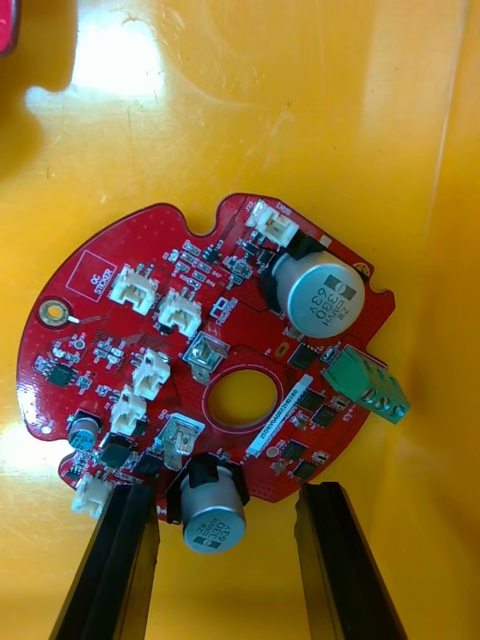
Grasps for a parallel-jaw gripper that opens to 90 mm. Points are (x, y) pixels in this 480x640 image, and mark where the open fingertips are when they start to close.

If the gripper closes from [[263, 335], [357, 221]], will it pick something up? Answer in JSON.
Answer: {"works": true}

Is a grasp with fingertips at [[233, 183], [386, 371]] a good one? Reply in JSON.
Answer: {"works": false, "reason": "blocked"}

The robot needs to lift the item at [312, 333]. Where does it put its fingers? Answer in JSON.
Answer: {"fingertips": [[236, 336], [350, 190]]}

